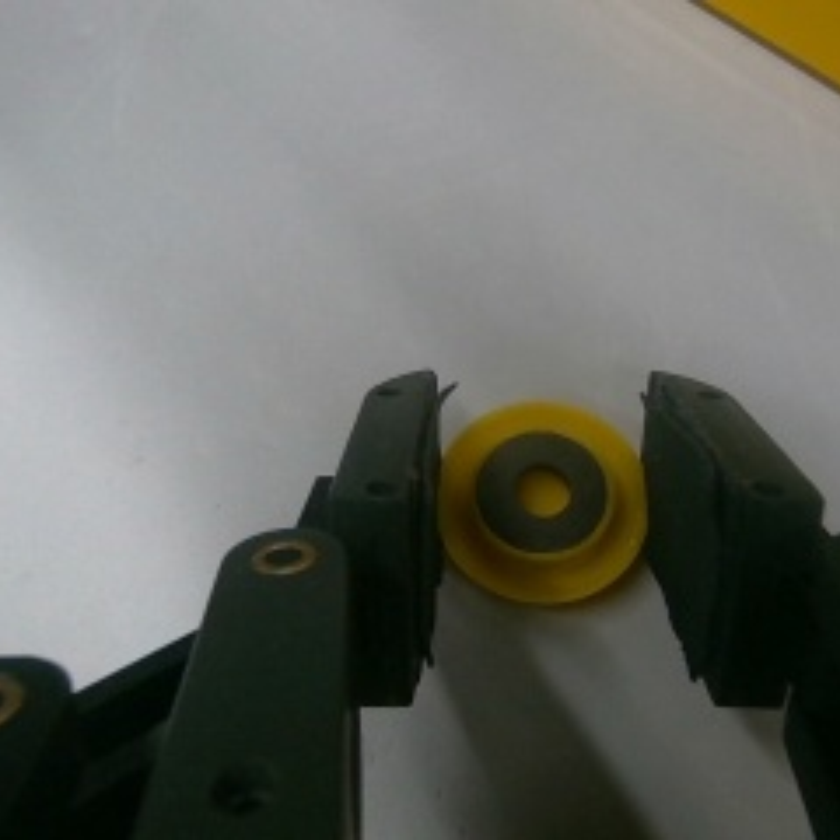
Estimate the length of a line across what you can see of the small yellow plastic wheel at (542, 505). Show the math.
Physical size ≈ 2.4 cm
Edge pixels: (542, 404), (542, 603)
Apparent size = 603 - 404 = 199 px
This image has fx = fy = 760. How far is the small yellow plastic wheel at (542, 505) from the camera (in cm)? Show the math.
Depth = focal length * physical size / apparent size = 760 * 2.4 / 199 = 9.2 cm
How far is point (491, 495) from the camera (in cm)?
9.1
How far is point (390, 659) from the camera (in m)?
0.071
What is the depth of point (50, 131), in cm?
14.9
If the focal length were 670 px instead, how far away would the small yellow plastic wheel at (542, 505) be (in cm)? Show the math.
Depth = focal length * physical size / apparent size = 670 * 2.4 / 199 = 8.1 cm
